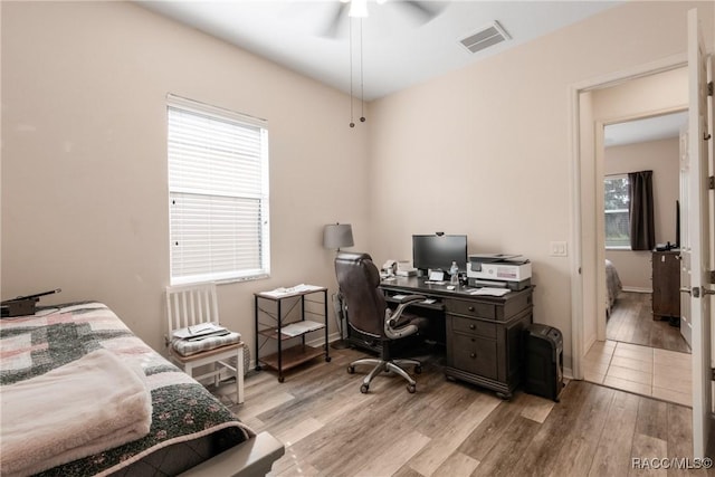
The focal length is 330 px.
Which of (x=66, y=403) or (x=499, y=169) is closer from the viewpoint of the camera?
(x=66, y=403)

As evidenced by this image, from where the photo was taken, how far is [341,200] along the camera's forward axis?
3.79m

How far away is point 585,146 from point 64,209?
4.25 m

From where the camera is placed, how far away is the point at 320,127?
11.6 ft

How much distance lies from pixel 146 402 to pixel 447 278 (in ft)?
9.16

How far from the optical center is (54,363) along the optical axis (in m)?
1.08

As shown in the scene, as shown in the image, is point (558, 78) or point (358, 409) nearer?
point (358, 409)

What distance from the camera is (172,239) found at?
8.32 ft

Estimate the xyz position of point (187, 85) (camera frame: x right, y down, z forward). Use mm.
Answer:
(-1346, -1209, 2574)

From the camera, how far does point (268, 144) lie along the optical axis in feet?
10.1

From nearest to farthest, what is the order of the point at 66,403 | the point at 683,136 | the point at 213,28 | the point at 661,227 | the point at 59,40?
the point at 66,403
the point at 59,40
the point at 213,28
the point at 683,136
the point at 661,227

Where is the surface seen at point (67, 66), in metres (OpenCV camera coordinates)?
(-1.83, -1.09, 2.06)

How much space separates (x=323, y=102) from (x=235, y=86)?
3.34 ft

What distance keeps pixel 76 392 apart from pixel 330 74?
10.9 ft

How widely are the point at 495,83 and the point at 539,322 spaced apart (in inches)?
87.1

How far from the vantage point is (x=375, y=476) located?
1.67m

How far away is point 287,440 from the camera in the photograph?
1958 millimetres

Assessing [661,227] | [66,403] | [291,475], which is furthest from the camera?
[661,227]

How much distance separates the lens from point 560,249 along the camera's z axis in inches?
107

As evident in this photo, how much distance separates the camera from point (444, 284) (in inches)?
118

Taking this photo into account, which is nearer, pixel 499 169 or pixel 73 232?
pixel 73 232

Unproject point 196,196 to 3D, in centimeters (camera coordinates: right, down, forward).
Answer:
(-133, -35, 268)

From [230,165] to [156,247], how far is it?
0.93 meters
